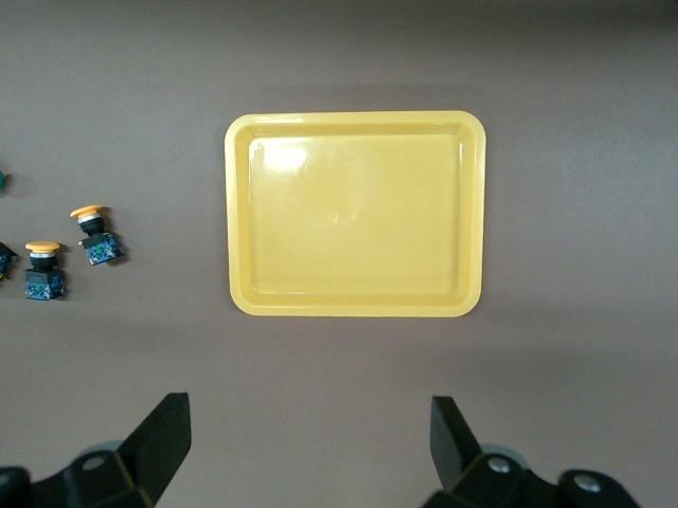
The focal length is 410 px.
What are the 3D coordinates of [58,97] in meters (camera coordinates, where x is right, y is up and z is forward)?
(-0.394, 0.220, 0.566)

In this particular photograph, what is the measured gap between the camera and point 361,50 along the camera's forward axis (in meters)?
0.535

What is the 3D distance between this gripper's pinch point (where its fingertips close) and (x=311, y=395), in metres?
0.452

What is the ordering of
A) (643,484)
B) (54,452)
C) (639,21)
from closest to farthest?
1. (639,21)
2. (643,484)
3. (54,452)

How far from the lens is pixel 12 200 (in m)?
0.586

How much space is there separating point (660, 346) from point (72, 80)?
2.909 ft

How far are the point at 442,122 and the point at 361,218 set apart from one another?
16.1 cm

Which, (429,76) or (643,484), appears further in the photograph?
(643,484)

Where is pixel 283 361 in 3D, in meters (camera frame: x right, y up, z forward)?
(-0.084, -0.152, 0.589)

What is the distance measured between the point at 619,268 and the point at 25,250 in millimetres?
836

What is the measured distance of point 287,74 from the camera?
1.785ft

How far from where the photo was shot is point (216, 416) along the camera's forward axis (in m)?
0.605

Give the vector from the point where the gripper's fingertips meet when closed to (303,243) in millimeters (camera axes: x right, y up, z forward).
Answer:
(-42, 76, 404)

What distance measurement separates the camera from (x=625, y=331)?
55.4 cm

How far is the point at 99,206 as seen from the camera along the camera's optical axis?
579mm

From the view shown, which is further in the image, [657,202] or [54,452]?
[54,452]

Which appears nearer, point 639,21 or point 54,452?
point 639,21

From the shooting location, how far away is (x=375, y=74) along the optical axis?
1.763ft

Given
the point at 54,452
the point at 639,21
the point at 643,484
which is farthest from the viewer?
the point at 54,452

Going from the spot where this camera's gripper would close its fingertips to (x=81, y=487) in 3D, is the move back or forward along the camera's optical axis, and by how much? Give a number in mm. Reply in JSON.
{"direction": "back", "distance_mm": 67}

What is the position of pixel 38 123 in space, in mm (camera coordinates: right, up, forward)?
(-426, 187, 571)

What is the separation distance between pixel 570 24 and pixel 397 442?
60.8cm

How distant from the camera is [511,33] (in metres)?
0.521

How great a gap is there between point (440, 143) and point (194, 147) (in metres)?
0.334

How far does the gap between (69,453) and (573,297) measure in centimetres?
78.0

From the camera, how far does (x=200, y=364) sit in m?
0.597

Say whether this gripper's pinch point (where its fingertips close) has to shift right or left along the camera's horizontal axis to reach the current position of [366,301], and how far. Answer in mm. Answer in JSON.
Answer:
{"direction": "right", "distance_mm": 44}
